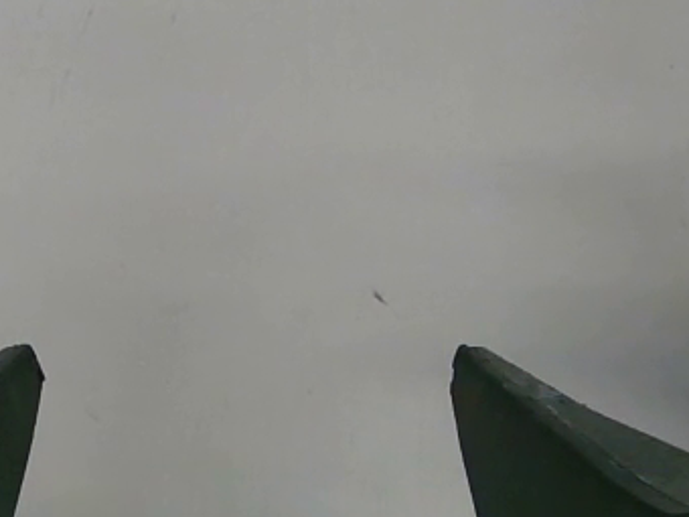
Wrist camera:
**Question:** Say which is more distant from the camera: the spot at pixel (604,224) or the spot at pixel (647,485).
a) the spot at pixel (647,485)
b) the spot at pixel (604,224)
**Answer:** b

**Question:** What is the distance between the camera and the spot at pixel (260,414)?
a) 1147mm
b) 319mm
c) 604mm
d) 2176mm
**Answer:** b

**Question:** How much distance lies between the spot at pixel (260,414) and the spot at pixel (256,78), point to point?
a) 50mm
b) 27mm
c) 90mm
d) 164mm
**Answer:** d

**Question:** Which is more close to camera, the spot at pixel (538,505) or the spot at pixel (104,5)?
a) the spot at pixel (538,505)
b) the spot at pixel (104,5)
**Answer:** a

**Question:** how far the spot at pixel (475,207) from the spot at pixel (647,485)
a) 275mm
b) 157mm
c) 90mm
**Answer:** a

